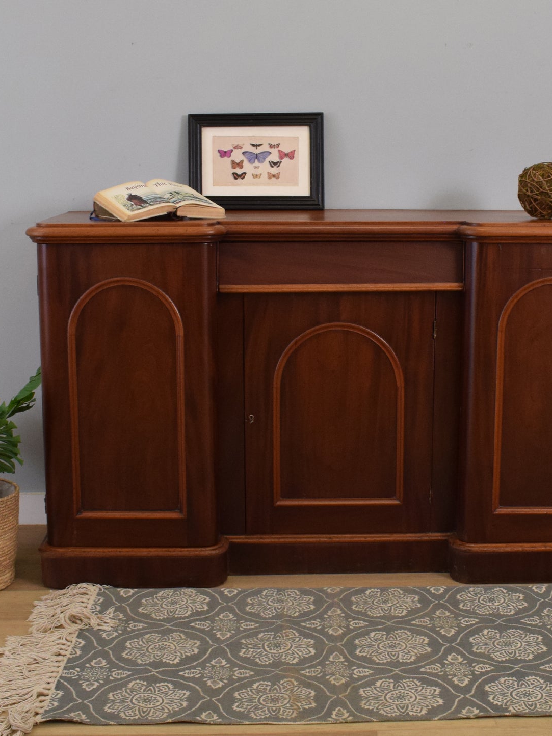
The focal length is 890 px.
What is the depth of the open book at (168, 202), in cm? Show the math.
Edge pixels: (94, 212), (223, 207)
Physical span ≈ 31.8 cm
Apparent span = √((223 − 94)² + (212 − 207)²) = 129 px
Distance = focal length × physical span ÷ apparent span = 890 × 31.8 ÷ 129 = 219.4 cm
